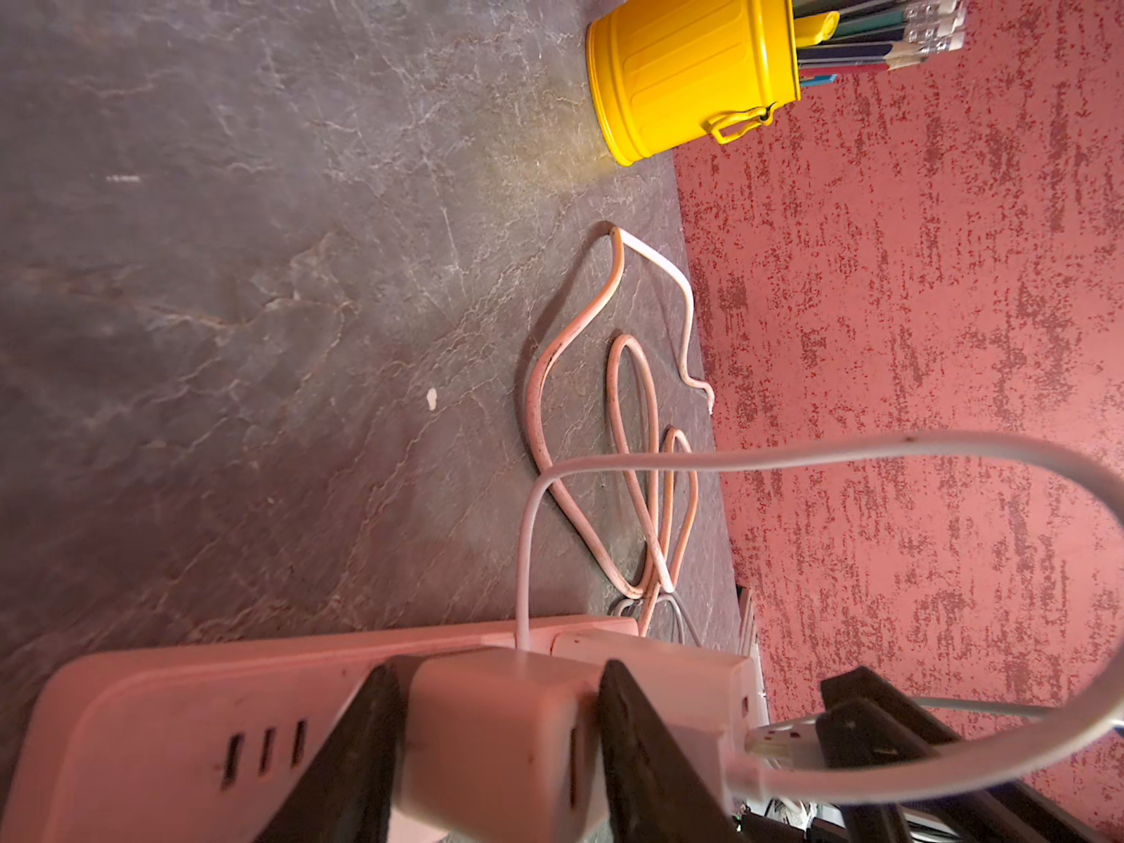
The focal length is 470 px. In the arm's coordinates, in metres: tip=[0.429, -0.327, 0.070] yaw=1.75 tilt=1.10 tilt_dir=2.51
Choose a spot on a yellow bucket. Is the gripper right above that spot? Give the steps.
Yellow bucket: at (693, 65)
Going straight down, the gripper lands at: (498, 685)
Gap right in the image ≈ 0.185 m
Gap up in the image ≈ 0.283 m
Image right, in the arm's axes = (cos(yaw), sin(yaw)) = (cos(1.75), sin(1.75)) = (-0.178, 0.984)
Image up, in the arm's axes = (-sin(yaw), cos(yaw)) = (-0.984, -0.178)
Move = gap right · image right + gap up · image up = 0.185 · (-0.178, 0.984) + 0.283 · (-0.984, -0.178) = (-0.311, 0.132) m
Goal = tip + move = (0.429, -0.327) + (-0.311, 0.132) = (0.118, -0.195) m
Distance to move = √((-0.311)² + 0.132²) = 0.338 m
Lined up (within 0.02 m)? 0.338 ≥ 0.02, so no
